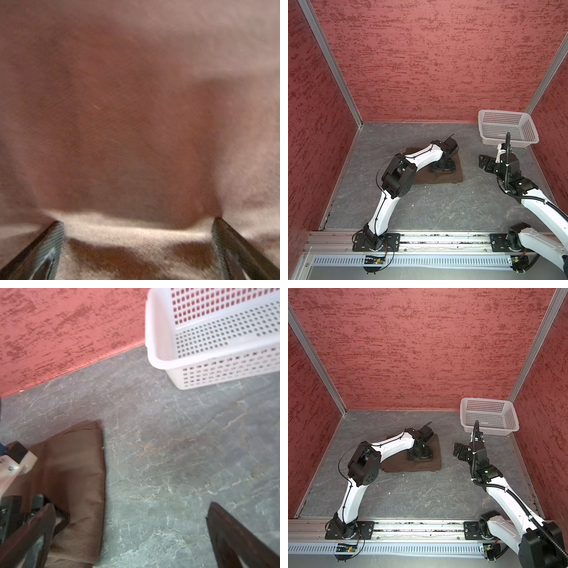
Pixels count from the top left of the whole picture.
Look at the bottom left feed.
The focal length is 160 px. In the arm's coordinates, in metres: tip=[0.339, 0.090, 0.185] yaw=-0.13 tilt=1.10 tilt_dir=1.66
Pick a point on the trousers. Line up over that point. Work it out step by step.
Trousers: pixel (77, 472)
Going straight down, the gripper lands at: (173, 526)
Offset right in the picture ≈ -0.179 m
Offset up in the picture ≈ 0.094 m
Picture right, in the arm's axes = (cos(yaw), sin(yaw)) = (cos(-0.13), sin(-0.13)) = (0.992, -0.130)
Picture up, in the arm's axes = (-sin(yaw), cos(yaw)) = (0.130, 0.992)
Move = offset right · picture right + offset up · picture up = -0.179 · (0.992, -0.130) + 0.094 · (0.130, 0.992) = (-0.165, 0.117) m
Target = tip + move = (0.339, 0.090) + (-0.165, 0.117) = (0.174, 0.207) m
Length of the move = √((-0.165)² + 0.117²) = 0.202 m
Lined up before the move (within 0.02 m)? 0.202 ≥ 0.02, so no
